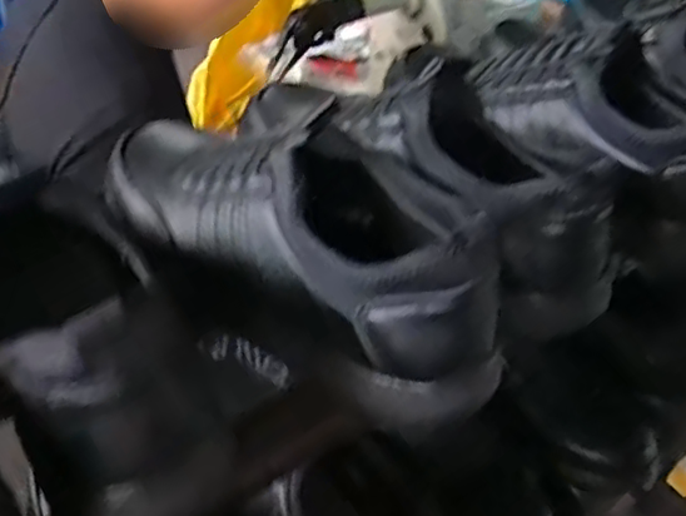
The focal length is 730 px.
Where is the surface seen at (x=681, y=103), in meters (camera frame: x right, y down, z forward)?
(0.213, -0.097, 0.461)

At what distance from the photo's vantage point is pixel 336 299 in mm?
320

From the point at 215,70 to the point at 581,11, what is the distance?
1.491 m

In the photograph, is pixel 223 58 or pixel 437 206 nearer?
pixel 437 206

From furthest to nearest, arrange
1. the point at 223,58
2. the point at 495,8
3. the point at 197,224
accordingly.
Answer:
the point at 223,58 → the point at 495,8 → the point at 197,224

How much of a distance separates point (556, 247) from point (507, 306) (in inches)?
1.50

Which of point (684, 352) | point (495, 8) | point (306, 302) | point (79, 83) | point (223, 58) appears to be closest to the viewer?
point (306, 302)

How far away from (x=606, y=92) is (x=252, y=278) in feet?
0.835

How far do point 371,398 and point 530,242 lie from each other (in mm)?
109

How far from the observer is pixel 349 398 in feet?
1.108

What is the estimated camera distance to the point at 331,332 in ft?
1.067

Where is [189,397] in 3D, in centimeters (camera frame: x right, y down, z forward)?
(-6.2, 5.7, 29.7)

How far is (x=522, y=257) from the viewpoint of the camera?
1.179ft

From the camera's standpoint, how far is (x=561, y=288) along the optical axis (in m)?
0.380

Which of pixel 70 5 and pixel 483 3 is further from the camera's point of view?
pixel 483 3

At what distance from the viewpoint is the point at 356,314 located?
0.314 meters

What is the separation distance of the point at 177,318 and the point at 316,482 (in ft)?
0.930

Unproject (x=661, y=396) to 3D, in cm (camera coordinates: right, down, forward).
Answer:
(27.8, 12.1, 64.0)

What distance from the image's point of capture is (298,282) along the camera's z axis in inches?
13.19

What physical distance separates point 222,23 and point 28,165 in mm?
293

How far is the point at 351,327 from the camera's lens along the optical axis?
1.040 ft

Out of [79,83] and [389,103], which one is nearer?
[389,103]

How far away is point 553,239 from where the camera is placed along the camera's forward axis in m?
0.361
